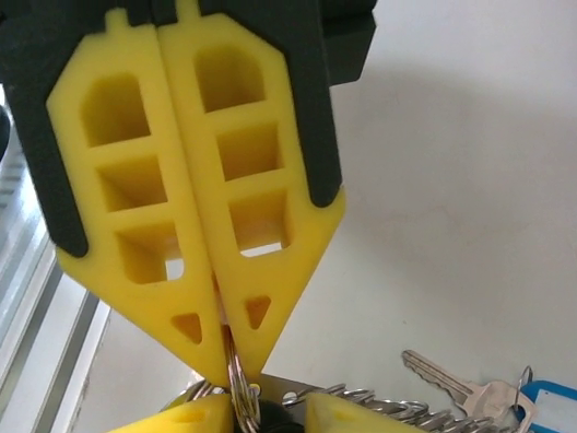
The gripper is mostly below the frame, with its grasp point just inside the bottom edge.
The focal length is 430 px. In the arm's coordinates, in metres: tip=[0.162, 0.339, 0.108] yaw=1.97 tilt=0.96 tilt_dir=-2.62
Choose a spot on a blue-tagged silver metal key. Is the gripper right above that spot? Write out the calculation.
Blue-tagged silver metal key: at (463, 389)
Going straight down, the gripper lands at: (270, 416)
Error right in the image ≈ 0.066 m
Error up in the image ≈ 0.023 m
Image right, in the arm's axes = (cos(yaw), sin(yaw)) = (cos(1.97), sin(1.97)) = (-0.389, 0.921)
Image up, in the arm's axes = (-sin(yaw), cos(yaw)) = (-0.921, -0.389)
Move = error right × image right + error up × image up = 0.066 × (-0.389, 0.921) + 0.023 × (-0.921, -0.389) = (-0.047, 0.052) m
Target = tip + move = (0.162, 0.339) + (-0.047, 0.052) = (0.115, 0.391) m
Length of the move = √((-0.047)² + 0.052²) = 0.070 m
Lined up (within 0.02 m)? 0.070 ≥ 0.02, so no
